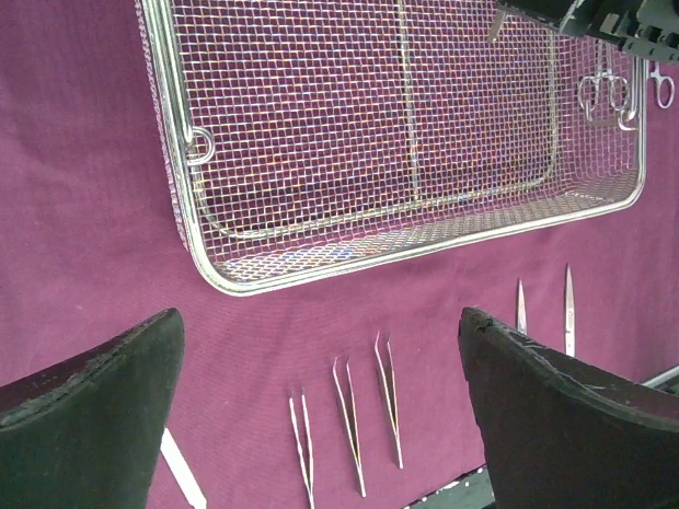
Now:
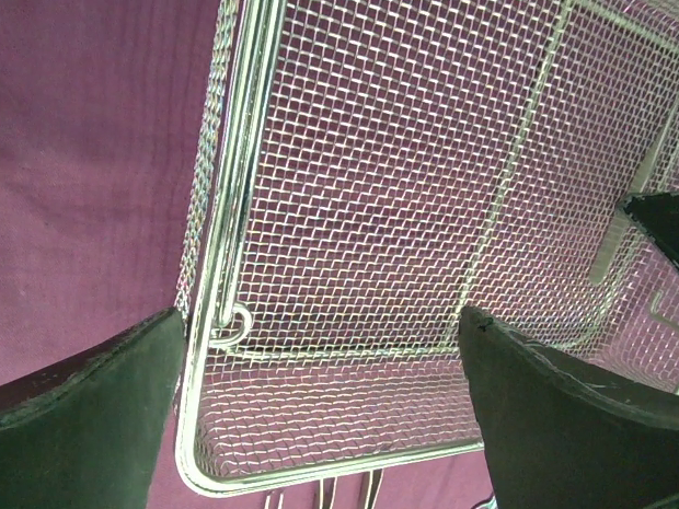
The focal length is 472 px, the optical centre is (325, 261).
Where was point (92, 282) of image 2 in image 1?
[87, 207]
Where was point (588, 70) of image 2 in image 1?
out of view
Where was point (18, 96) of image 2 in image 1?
[3, 69]
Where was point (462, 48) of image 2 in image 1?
out of view
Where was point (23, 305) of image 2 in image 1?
[39, 233]
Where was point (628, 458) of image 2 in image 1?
on the gripper
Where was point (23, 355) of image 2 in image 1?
[47, 276]
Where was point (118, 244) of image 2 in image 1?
[100, 172]
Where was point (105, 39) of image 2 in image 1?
[55, 19]
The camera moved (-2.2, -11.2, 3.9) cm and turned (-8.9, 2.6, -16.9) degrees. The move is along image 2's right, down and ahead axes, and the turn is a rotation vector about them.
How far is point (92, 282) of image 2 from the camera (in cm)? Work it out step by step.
Same point in image 1: (87, 207)
Lens distortion: small
Without the rotation = (87, 207) rotated by (8.9, -2.6, 16.9) degrees = (88, 54)
Parallax in y = 54 - 282 = -228 px
Pixels from centre = 54 - 261 = -207 px
Depth = (focal length × move down - pixels from centre × move ahead) / parallax = (472 × (-11.2) - (-207) × 3.9) / (-228) = (-5286.4 - (-807.3)) / (-228) = -4479.1 / (-228) = 19.6 cm
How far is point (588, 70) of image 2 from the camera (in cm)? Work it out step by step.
Same point in image 1: out of view, so can't triangulate
Depth by eye ≈ 26.2 cm
